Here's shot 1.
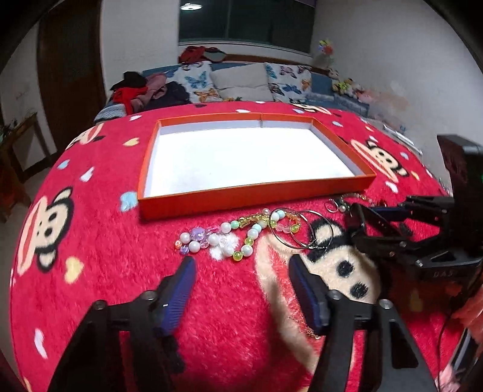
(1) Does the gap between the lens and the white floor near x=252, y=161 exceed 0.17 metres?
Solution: Yes
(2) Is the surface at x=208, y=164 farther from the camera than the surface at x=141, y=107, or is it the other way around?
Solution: The surface at x=141, y=107 is farther.
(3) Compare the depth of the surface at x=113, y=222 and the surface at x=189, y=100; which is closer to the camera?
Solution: I'd say the surface at x=113, y=222.
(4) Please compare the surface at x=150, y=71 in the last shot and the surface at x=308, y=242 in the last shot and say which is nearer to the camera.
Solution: That would be the surface at x=308, y=242 in the last shot.
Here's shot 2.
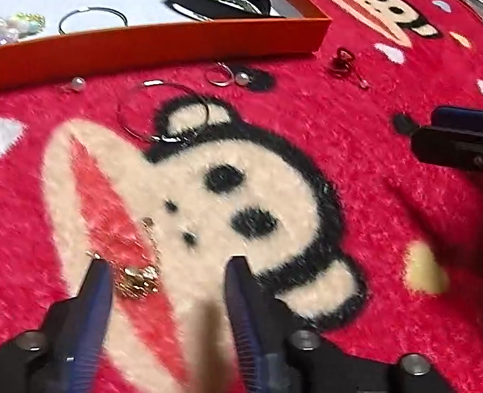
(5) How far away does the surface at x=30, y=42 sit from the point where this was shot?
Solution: The surface at x=30, y=42 sits about 0.167 metres away.
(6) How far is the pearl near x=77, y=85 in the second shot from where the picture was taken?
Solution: It's 0.193 metres away.
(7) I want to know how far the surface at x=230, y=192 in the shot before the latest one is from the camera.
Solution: The camera is 0.170 metres from the surface at x=230, y=192 in the shot before the latest one.
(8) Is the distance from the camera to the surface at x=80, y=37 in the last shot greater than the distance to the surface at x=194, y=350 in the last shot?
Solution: Yes
